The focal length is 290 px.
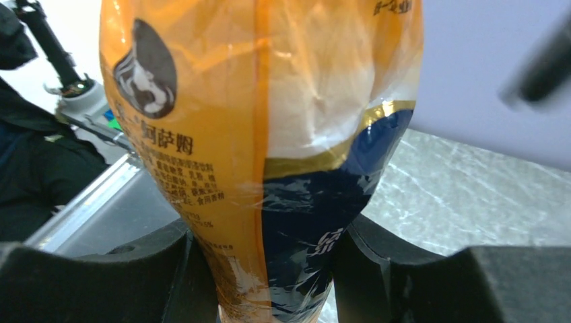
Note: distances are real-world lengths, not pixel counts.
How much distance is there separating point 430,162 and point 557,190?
9.71 inches

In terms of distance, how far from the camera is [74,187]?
0.816 meters

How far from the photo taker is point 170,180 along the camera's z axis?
63 millimetres

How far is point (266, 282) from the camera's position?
8.6cm

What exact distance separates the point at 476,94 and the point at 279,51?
723 mm

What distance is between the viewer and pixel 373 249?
7.6 cm

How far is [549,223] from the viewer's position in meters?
0.555

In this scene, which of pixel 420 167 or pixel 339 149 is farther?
pixel 420 167

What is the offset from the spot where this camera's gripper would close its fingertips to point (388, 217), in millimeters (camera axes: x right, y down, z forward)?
(205, 99, 448)

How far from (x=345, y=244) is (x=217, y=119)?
6.2cm

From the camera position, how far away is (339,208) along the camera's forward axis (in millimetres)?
70

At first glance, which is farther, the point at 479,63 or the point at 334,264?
the point at 479,63

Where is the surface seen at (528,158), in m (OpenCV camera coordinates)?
(0.546, -0.004, 0.662)

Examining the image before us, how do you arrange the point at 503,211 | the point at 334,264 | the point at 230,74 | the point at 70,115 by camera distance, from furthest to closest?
the point at 70,115 → the point at 503,211 → the point at 334,264 → the point at 230,74

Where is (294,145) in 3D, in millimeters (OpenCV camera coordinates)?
(1, -3, 57)

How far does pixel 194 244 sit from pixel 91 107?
97.4cm

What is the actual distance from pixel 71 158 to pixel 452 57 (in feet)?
3.435

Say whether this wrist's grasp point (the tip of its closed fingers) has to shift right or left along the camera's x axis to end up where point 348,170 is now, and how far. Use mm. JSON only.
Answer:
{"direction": "right", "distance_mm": 18}

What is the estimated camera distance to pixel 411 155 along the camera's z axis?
69.6cm

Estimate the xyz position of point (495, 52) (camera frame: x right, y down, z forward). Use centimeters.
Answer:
(39.8, -21.0, 56.3)

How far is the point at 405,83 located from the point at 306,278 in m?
0.062

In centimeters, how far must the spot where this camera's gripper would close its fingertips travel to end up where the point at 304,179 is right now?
9.0

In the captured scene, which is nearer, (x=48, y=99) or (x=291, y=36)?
(x=291, y=36)

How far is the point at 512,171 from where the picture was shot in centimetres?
63.9

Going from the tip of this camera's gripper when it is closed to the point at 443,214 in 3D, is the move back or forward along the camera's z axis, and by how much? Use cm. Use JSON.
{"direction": "forward", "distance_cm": 44.0}

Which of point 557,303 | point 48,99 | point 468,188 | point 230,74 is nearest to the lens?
point 557,303

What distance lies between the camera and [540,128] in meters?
0.611
